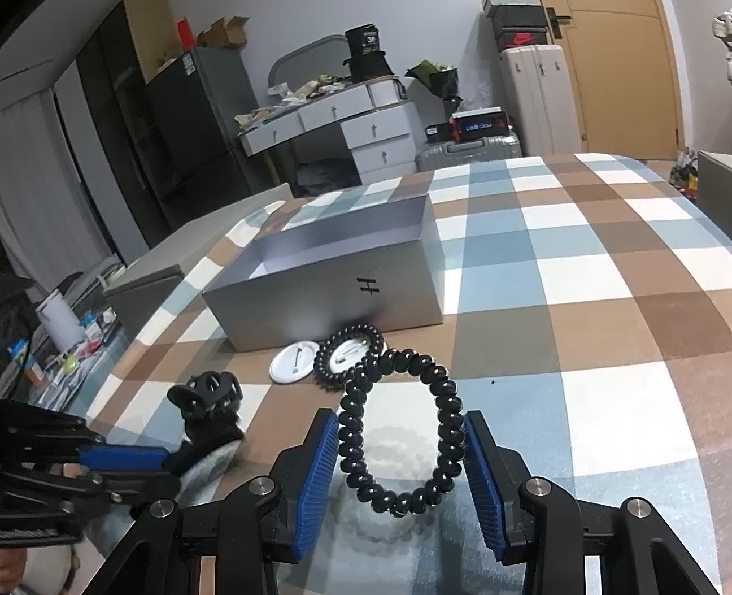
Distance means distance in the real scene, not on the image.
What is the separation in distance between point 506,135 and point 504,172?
3.331 ft

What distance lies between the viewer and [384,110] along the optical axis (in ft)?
5.163

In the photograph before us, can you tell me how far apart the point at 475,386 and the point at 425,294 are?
0.071 meters

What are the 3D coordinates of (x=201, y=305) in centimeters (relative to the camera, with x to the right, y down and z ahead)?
(-22.2, 0.7, 43.3)

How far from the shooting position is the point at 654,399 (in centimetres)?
12.3

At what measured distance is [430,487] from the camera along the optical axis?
0.102m

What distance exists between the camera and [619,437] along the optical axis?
11.8 cm

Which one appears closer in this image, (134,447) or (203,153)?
(134,447)

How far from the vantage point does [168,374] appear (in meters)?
0.311

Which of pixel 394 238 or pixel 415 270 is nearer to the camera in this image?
pixel 415 270

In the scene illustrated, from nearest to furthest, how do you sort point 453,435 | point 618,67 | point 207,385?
1. point 453,435
2. point 207,385
3. point 618,67

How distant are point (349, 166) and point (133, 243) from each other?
2063 millimetres

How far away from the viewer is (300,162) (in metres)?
2.253

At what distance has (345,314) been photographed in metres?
0.245

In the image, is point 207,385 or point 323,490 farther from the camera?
point 207,385

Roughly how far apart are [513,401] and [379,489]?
91 mm

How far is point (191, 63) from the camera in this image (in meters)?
1.545

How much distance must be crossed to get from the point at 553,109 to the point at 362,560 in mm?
1761

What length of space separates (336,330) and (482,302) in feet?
0.353

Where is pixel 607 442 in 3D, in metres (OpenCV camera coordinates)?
(0.108, 0.064, 0.119)

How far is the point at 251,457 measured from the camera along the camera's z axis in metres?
0.188

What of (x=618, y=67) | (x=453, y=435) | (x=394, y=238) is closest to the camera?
(x=453, y=435)

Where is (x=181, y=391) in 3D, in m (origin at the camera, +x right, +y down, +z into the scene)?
(-0.123, 0.058, 0.200)
